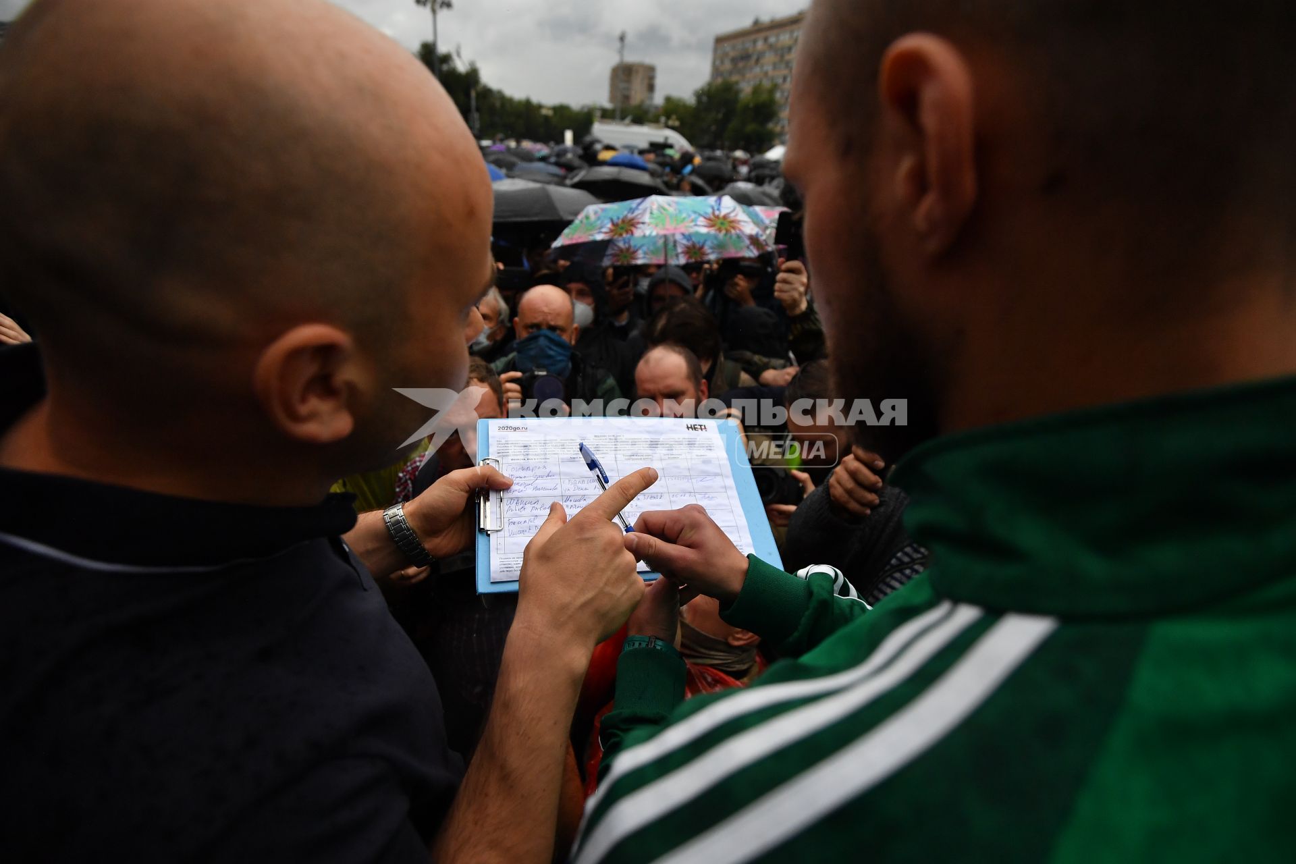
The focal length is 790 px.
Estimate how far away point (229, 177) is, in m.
0.467
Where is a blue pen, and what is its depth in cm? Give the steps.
Position in the image: (600, 478)
Edges: (581, 442), (630, 532)
Apparent size = sqrt((630 - 581)^2 + (532 - 442)^2) = 102 px
True size ≈ 13.2 cm
Depth = focal length * true size / apparent size = 790 * 13.2 / 102 = 102.2 cm
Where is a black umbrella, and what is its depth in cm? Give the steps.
Position in the image: (538, 202)
Edges: (495, 201), (598, 202)
Apparent size = sqrt((598 - 495)^2 + (202 - 201)^2) = 103 px
True size ≈ 54.4 cm
Depth = focal length * true size / apparent size = 790 * 54.4 / 103 = 417.2 cm
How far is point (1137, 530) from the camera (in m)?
0.411
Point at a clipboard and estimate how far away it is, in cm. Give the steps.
Position in the image: (735, 464)
Edges: (478, 511), (759, 495)
Apparent size = sqrt((759 - 478)^2 + (511 - 495)^2) = 281 px
True size ≈ 35.2 cm
Depth = focal length * true size / apparent size = 790 * 35.2 / 281 = 99.0 cm
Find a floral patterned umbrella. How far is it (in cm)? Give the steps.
Position in the image: (667, 229)
Edges: (553, 242), (769, 229)
Apparent size = sqrt((769 - 553)^2 + (242 - 229)^2) = 216 px
True size ≈ 80.1 cm
Depth = focal length * true size / apparent size = 790 * 80.1 / 216 = 293.0 cm
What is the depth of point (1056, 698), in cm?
40.4
